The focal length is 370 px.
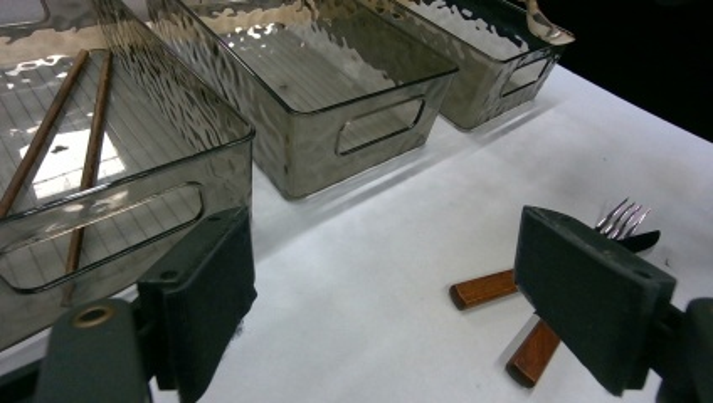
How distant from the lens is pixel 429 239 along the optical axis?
262 mm

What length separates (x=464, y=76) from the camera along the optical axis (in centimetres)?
33.5

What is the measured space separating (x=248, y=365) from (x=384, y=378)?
0.233 feet

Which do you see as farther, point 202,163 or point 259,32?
point 259,32

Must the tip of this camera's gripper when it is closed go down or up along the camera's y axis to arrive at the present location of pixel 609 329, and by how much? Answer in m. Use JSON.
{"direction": "down", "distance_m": 0.017}

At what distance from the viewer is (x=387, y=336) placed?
8.22 inches

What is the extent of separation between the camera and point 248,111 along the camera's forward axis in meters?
0.253

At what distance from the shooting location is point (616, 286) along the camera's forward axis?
0.221 feet

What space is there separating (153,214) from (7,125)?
13.9 centimetres

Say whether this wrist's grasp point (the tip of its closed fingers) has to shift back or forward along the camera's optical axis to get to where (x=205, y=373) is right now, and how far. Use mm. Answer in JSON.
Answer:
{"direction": "back", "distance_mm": 43}

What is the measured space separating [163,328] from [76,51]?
0.377 meters

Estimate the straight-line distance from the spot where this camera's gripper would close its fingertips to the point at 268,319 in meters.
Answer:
0.122

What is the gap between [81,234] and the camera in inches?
8.21

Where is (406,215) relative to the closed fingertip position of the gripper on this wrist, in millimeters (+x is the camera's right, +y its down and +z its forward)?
(27, 3, 161)

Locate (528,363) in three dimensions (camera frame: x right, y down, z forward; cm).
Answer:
(9.5, 9.0, 20.1)

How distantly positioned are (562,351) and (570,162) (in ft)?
0.698

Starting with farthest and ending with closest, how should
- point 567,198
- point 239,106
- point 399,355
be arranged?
point 567,198 > point 239,106 > point 399,355

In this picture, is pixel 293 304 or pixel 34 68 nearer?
pixel 293 304

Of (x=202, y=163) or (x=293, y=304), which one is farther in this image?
(x=293, y=304)

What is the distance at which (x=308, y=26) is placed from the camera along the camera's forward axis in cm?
40.8

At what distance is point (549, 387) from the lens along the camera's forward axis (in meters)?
0.205

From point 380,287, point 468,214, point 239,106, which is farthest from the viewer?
point 468,214

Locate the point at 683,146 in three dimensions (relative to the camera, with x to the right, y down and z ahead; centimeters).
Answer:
(38.5, -6.5, 42.7)

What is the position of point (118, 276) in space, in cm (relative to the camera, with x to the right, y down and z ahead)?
(-12.2, 3.8, 18.6)

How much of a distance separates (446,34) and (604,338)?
31.8 centimetres

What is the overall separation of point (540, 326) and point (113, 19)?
0.381 metres

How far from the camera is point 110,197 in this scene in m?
0.151
